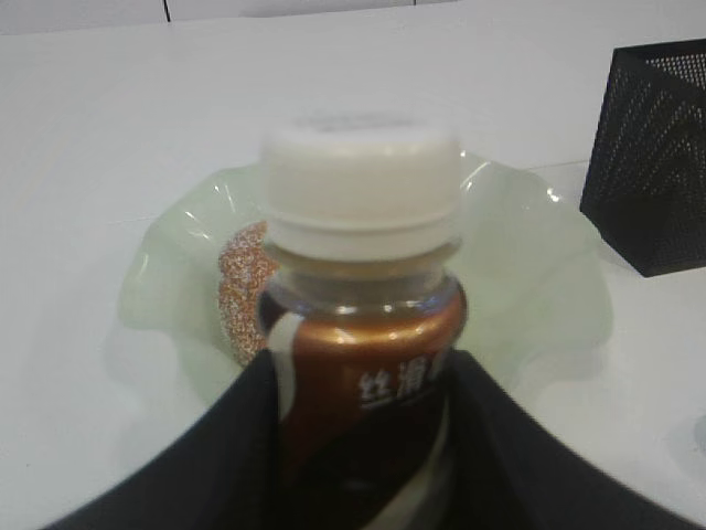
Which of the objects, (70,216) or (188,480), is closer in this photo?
(188,480)

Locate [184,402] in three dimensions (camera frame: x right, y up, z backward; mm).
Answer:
(-77, -71, -251)

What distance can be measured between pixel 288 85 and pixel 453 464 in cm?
55.5

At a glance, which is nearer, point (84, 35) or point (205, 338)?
point (205, 338)

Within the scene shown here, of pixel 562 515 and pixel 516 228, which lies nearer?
pixel 562 515

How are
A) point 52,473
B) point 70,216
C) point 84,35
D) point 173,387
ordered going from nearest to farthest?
point 52,473 < point 173,387 < point 70,216 < point 84,35

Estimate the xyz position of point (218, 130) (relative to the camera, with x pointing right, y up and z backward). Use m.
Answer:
(-0.125, 0.109, -0.509)

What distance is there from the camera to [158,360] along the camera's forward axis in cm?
27.3

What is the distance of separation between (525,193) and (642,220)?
0.233 feet

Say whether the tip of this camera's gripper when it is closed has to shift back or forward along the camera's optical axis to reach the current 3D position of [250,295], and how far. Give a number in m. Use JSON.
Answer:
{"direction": "forward", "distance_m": 0.106}

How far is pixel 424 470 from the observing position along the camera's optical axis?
0.095 meters

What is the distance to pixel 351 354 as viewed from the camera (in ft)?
0.284

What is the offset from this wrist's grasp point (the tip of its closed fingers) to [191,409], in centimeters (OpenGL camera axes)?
(-7.6, -4.2, -12.7)

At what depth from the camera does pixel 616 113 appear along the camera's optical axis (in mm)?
313

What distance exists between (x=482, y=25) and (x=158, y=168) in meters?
0.542

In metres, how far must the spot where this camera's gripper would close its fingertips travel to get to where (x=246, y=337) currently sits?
0.122

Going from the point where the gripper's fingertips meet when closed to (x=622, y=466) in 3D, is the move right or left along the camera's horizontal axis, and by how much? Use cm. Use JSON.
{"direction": "right", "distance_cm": 10.4}

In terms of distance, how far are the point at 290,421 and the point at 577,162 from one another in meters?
0.396

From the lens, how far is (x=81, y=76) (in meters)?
0.658

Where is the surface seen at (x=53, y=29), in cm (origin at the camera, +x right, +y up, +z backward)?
(-45.6, 33.1, -83.4)

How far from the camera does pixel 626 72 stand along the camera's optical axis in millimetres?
299

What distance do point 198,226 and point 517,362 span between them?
0.178m

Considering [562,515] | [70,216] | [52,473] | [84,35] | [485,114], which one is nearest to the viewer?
[562,515]

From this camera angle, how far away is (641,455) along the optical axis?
0.723 ft

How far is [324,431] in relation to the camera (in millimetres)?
91

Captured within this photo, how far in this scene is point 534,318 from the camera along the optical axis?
0.873ft

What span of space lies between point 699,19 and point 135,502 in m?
0.942
